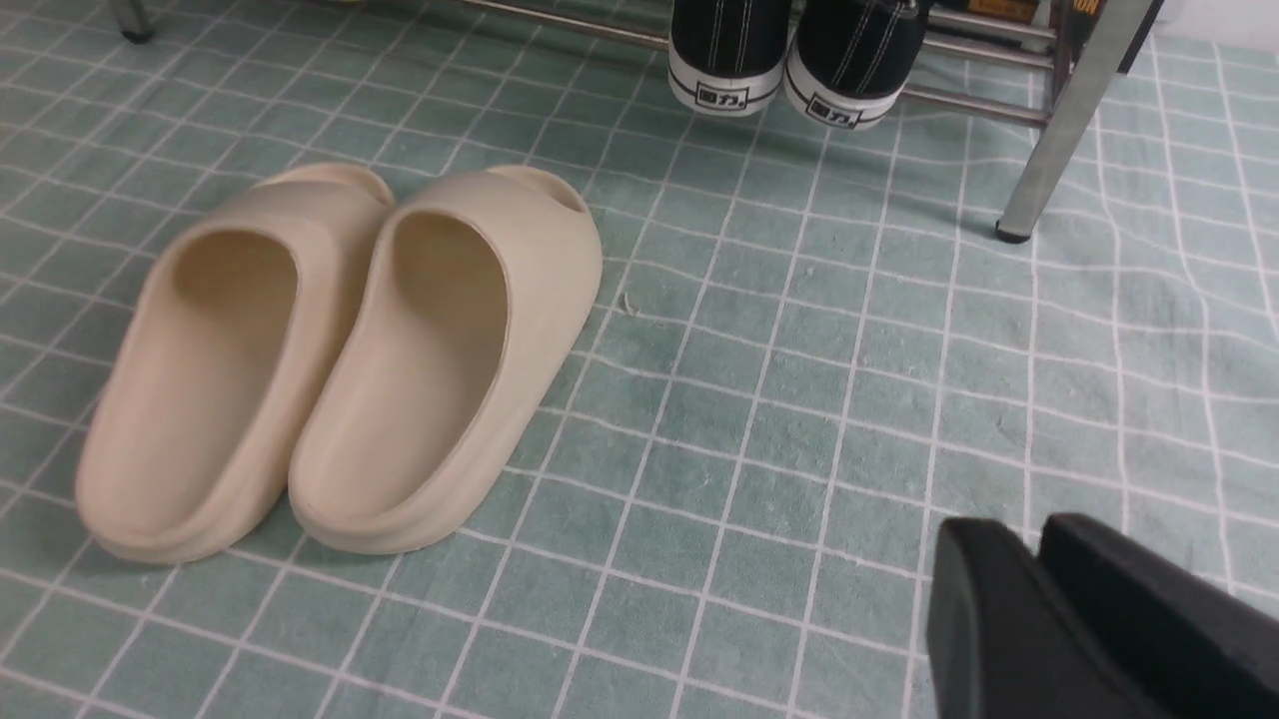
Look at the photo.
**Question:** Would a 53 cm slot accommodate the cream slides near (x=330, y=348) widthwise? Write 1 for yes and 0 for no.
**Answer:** 1

